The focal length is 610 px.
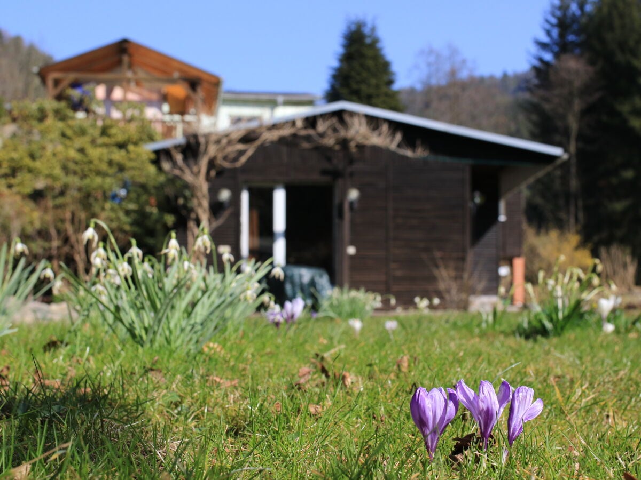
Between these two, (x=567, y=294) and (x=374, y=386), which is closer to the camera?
(x=374, y=386)

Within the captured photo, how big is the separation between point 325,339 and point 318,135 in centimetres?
861

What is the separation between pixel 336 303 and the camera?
7273mm

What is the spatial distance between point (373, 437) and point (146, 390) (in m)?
0.93

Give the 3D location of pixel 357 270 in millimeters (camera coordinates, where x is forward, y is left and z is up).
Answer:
(11992, -725, -609)

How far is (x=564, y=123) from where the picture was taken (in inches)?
1186

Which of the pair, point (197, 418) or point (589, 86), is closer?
point (197, 418)

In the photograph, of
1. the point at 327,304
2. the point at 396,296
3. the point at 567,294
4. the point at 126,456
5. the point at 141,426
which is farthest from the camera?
the point at 396,296

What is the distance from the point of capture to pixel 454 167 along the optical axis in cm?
1213

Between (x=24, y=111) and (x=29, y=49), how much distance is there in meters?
35.9

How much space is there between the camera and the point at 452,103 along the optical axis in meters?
32.6

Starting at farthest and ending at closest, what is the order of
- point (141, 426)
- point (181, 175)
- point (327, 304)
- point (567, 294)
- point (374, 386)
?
1. point (181, 175)
2. point (327, 304)
3. point (567, 294)
4. point (374, 386)
5. point (141, 426)

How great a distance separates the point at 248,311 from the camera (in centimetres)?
346

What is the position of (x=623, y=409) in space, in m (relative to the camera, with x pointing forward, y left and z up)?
(2.19, -1.10, -0.62)

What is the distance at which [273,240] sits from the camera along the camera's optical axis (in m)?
11.7

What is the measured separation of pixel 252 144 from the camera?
11.0m

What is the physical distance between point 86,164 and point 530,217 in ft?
92.0

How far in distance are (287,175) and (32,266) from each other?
8.28 metres

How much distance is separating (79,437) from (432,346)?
228cm

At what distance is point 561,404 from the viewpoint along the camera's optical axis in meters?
2.21

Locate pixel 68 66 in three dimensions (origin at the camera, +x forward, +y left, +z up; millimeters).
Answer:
(18828, 7837, 5411)

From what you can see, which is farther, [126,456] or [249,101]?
[249,101]

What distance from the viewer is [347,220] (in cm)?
1179
